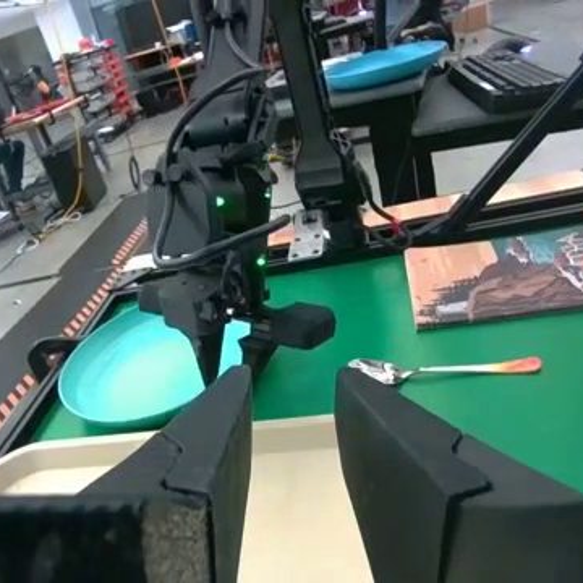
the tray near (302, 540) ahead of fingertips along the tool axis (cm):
26
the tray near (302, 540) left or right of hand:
right
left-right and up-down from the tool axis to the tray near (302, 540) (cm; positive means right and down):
[4, 30]
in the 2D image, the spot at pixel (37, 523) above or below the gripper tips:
below
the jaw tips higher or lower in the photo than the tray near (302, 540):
higher
